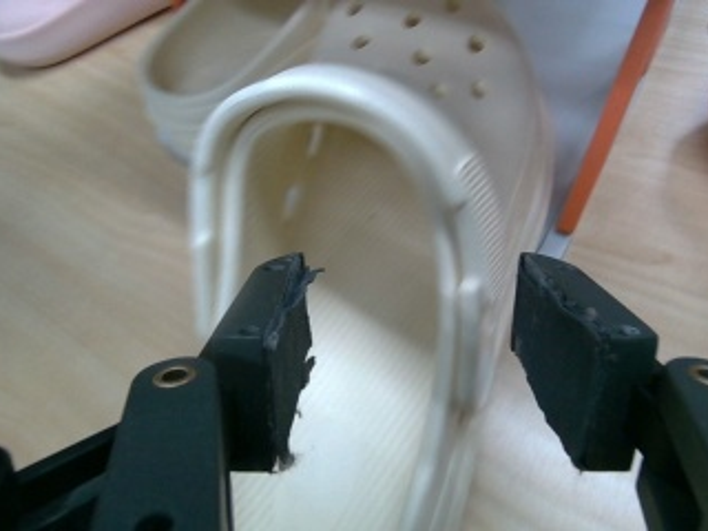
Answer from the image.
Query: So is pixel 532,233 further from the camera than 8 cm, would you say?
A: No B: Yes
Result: B
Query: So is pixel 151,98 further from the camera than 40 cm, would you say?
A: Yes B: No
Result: B
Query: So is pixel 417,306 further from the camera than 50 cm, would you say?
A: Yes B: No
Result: B
